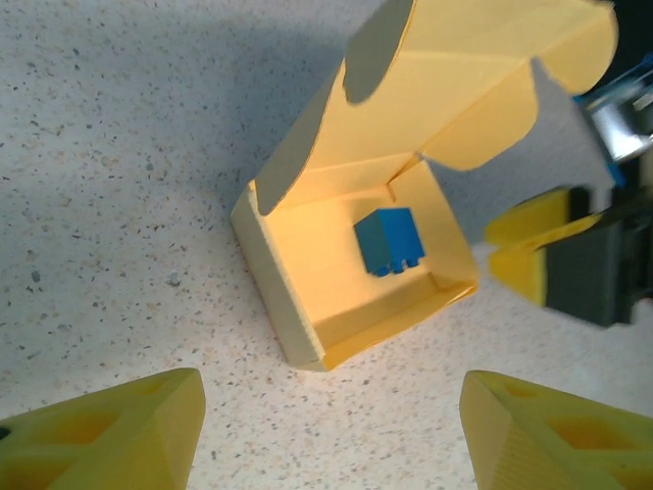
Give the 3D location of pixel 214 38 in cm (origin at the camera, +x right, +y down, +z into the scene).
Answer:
(-8.4, -15.6, 29.8)

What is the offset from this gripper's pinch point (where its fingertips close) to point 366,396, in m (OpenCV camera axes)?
(0.025, 0.065, 0.165)

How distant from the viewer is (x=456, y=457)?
10.90 inches

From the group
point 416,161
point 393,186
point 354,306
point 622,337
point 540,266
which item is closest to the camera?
point 540,266

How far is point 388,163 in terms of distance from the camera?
0.288 meters

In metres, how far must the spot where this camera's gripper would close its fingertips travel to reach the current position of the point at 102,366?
0.150

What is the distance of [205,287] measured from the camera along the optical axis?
0.231 m

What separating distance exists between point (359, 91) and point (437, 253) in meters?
0.205

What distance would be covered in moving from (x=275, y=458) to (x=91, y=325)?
120 mm

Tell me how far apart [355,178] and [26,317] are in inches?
8.14

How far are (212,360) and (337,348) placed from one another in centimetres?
7.5

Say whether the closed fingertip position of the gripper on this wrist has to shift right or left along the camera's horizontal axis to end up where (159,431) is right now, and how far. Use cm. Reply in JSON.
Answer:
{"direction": "left", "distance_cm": 3.2}

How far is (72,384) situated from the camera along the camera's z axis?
0.602 ft

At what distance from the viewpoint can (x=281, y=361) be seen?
0.238 meters

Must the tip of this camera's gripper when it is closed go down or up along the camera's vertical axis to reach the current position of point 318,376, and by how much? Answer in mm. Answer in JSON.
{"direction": "down", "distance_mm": 48}

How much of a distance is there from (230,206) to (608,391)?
0.412 m

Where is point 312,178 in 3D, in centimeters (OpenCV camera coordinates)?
(-0.9, -4.2, 25.0)

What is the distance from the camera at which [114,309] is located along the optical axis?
203 millimetres

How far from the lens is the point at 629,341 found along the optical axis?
1.476 ft

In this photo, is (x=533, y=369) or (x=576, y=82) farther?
(x=533, y=369)

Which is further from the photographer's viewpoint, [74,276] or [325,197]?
[325,197]

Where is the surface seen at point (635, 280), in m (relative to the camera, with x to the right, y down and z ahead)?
(0.163, 0.019, 0.207)

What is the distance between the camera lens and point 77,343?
0.190 m

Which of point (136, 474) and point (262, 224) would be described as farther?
point (262, 224)

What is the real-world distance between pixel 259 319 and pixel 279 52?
221 millimetres

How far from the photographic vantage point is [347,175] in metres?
0.273

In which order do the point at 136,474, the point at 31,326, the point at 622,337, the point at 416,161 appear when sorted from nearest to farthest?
the point at 136,474, the point at 31,326, the point at 416,161, the point at 622,337
